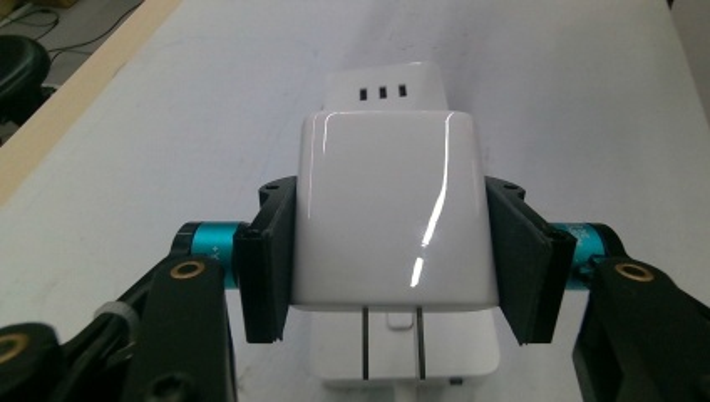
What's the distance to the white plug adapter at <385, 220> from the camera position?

~0.093 m

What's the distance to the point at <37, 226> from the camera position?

~0.271 m

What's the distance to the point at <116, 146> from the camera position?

~0.308 m

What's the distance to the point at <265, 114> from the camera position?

~0.306 m

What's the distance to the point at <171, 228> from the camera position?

~0.255 m

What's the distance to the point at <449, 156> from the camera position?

~0.098 m

